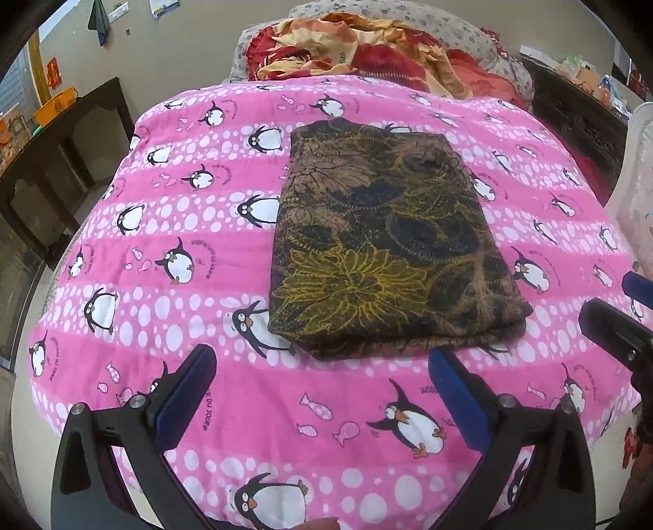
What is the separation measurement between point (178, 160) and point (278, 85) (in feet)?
0.765

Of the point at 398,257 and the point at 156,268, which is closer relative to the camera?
the point at 398,257

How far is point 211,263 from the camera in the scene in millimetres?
228

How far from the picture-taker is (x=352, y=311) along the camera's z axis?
0.166 m

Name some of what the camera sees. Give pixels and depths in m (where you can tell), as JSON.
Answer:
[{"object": "pink penguin blanket", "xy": [172, 228], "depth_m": 0.254}, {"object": "white chair", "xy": [636, 175]}, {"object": "dark wooden table", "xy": [57, 147]}]

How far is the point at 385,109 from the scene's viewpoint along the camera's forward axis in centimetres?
31.9

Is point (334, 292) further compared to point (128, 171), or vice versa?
point (128, 171)

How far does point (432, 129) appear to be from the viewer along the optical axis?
0.308 metres

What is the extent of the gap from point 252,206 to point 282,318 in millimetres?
157

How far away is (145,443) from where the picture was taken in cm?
4.4

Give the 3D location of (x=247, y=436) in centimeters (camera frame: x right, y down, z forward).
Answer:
(-5.2, 11.3, 14.1)

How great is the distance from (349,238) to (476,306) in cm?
11.5

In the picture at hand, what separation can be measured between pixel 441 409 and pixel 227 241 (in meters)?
0.243

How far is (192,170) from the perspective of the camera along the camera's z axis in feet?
1.006

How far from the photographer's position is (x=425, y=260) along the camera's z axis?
18.5 centimetres

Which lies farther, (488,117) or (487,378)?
(488,117)

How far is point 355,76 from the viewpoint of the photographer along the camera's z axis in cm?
43.5

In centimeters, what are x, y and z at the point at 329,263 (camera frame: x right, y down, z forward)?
(0.5, -0.7, 18.7)
